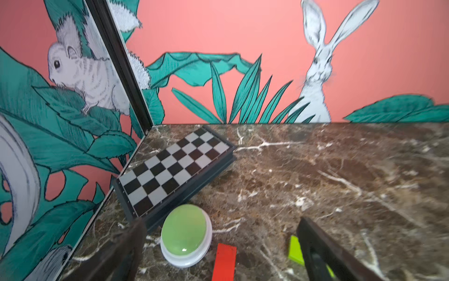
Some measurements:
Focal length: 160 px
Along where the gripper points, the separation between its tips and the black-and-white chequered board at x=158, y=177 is 191 mm.
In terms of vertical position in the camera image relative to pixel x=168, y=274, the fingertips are further up.
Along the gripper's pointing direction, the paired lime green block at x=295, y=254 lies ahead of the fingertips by 73 mm.
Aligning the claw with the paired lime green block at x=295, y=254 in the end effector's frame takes 112 mm right and 166 mm down.
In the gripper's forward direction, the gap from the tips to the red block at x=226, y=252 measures 77 mm.
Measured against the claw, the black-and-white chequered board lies left.
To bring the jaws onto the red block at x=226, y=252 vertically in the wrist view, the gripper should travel 169 mm down.
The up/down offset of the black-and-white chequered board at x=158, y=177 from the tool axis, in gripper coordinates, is 128 mm down.
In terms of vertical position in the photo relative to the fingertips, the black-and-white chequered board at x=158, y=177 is further up.
